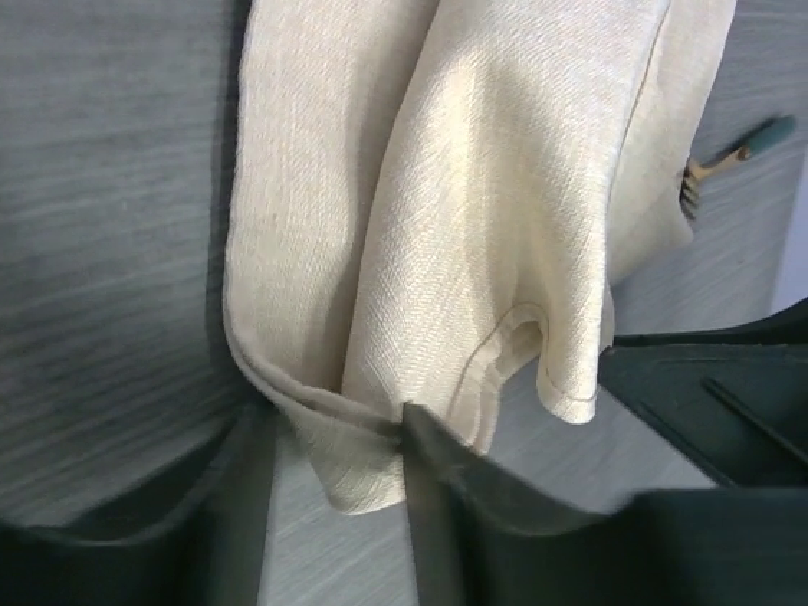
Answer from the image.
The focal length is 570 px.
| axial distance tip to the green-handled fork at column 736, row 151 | 21.3 cm |
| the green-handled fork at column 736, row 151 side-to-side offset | right by 23.1 cm |
